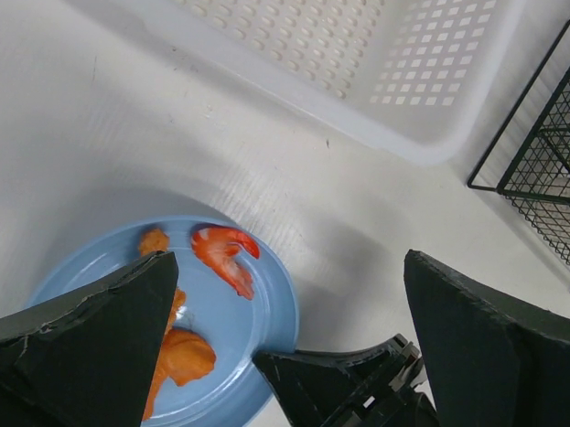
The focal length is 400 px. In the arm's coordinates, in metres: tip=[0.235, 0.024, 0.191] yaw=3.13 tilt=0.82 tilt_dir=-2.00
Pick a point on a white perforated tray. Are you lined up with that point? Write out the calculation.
White perforated tray: at (377, 57)
Where the gripper would land, going straight down: (201, 205)
Error right in the image ≈ 0.149 m
Error up in the image ≈ 0.122 m
Image right, in the arm's axes = (cos(yaw), sin(yaw)) = (cos(3.13), sin(3.13)) = (-1.000, 0.012)
Image up, in the arm's axes = (-sin(yaw), cos(yaw)) = (-0.012, -1.000)
Move = error right · image right + error up · image up = 0.149 · (-1.000, 0.012) + 0.122 · (-0.012, -1.000) = (-0.150, -0.120) m
Target = tip + move = (0.235, 0.024) + (-0.150, -0.120) = (0.085, -0.096) m
Distance to move = √((-0.150)² + (-0.120)²) = 0.192 m
Lined up (within 0.02 m)? 0.192 ≥ 0.02, so no
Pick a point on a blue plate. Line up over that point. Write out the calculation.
Blue plate: at (242, 325)
Where the gripper would land, going straight down: (201, 205)
Error right in the image ≈ 0.031 m
Error up in the image ≈ -0.103 m
Image right, in the arm's axes = (cos(yaw), sin(yaw)) = (cos(3.13), sin(3.13)) = (-1.000, 0.012)
Image up, in the arm's axes = (-sin(yaw), cos(yaw)) = (-0.012, -1.000)
Move = error right · image right + error up · image up = 0.031 · (-1.000, 0.012) + (-0.103) · (-0.012, -1.000) = (-0.030, 0.103) m
Target = tip + move = (0.235, 0.024) + (-0.030, 0.103) = (0.205, 0.127) m
Distance to move = √((-0.030)² + 0.103²) = 0.107 m
Lined up already (within 0.02 m)? 0.107 ≥ 0.02, so no
